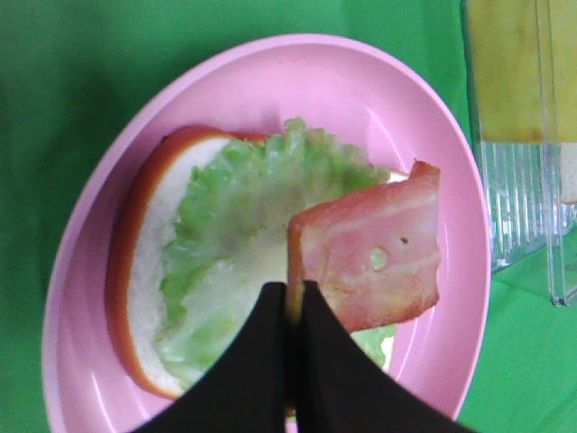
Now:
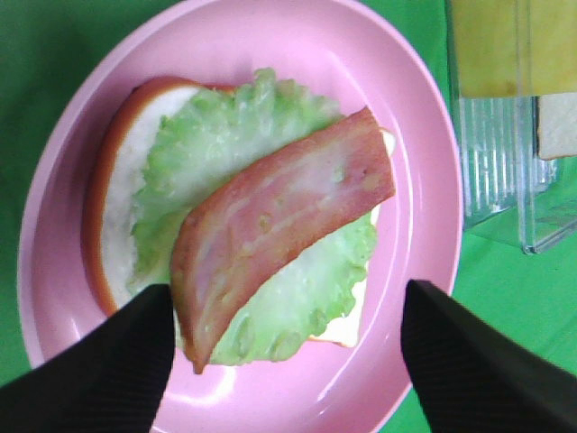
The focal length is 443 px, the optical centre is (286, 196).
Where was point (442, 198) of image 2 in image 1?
[469, 245]
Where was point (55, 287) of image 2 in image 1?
[79, 346]
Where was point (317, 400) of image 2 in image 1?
out of view
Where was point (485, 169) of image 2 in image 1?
[507, 213]
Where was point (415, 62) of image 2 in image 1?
[441, 110]
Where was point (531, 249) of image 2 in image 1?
[560, 300]
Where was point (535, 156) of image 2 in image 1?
[560, 200]
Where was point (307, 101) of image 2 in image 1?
[337, 150]
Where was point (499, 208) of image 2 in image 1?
[522, 254]
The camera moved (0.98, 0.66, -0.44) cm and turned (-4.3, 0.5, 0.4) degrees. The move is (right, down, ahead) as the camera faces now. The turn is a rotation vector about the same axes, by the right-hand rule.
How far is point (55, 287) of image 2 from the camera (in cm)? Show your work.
Match in image 1: (79, 346)
Lens distortion: small
With the camera's turn undone = (79, 346) rotated by (4.3, -0.5, -0.4) degrees = (80, 312)
Shift in x = 80 − 55 = 25 px
Pixels from centre = 80 − 286 = -206 px
Depth = (focal length × move right − pixels from centre × move ahead) ÷ shift = (443 × 0.98 − (-206) × (-0.44)) ÷ 25 = (434.14 − 90.64) ÷ 25 = 343.5 ÷ 25 = 13.7 cm
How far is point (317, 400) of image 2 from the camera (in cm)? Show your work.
Match in image 1: out of view, so can't triangulate
Depth ≈ 22.5 cm
